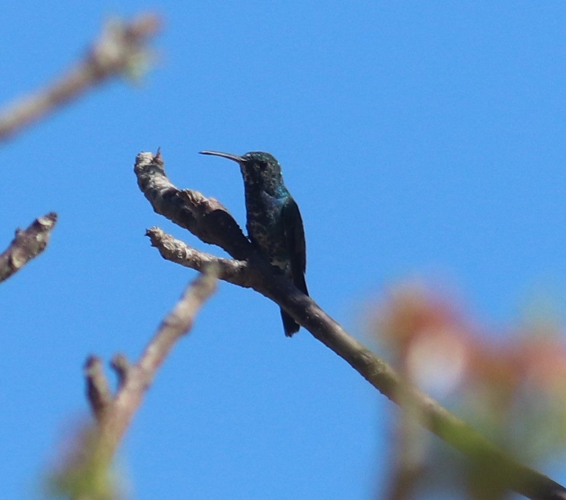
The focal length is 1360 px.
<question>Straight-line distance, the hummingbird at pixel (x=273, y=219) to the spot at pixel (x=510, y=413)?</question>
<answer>roughly 13.5 inches</answer>
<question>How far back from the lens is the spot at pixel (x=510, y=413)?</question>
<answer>roughly 10.4 inches</answer>
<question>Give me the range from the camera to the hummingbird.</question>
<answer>roughly 23.6 inches</answer>
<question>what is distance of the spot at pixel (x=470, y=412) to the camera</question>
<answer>roughly 10.4 inches</answer>
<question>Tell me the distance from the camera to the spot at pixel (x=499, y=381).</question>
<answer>roughly 10.3 inches</answer>
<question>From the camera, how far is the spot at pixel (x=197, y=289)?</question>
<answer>roughly 10.7 inches</answer>
